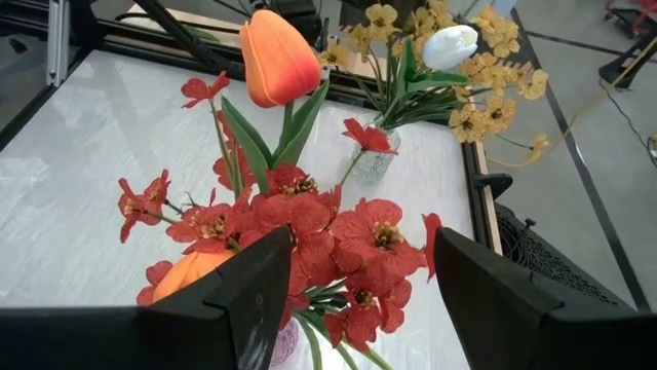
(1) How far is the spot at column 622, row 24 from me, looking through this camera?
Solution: 3262 mm.
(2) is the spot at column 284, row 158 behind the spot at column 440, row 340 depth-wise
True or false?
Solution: False.
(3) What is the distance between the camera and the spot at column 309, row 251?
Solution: 128 mm.
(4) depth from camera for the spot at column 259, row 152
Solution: 182 mm.
